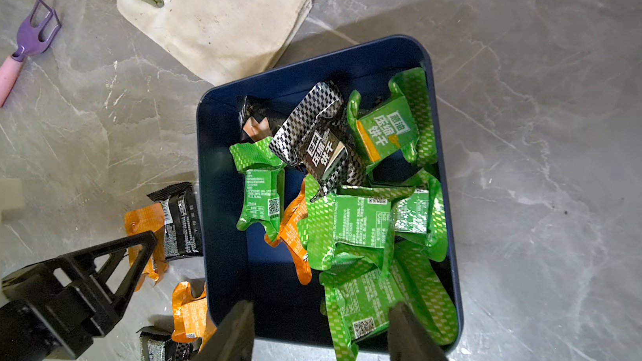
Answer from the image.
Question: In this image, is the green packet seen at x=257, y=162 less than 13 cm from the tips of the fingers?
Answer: No.

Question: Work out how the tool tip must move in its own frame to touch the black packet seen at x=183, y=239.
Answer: 14.3 cm to the left, 10.7 cm down, 15.8 cm forward.

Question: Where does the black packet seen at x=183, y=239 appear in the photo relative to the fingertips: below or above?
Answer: Above.

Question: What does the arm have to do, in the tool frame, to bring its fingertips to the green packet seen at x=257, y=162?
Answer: 5.6 cm to the left, 2.3 cm down, 16.3 cm forward.

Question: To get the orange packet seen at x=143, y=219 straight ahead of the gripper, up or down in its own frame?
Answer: Down.

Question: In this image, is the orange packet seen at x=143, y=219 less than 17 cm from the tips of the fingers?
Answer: No.

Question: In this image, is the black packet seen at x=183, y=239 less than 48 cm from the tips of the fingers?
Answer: Yes.

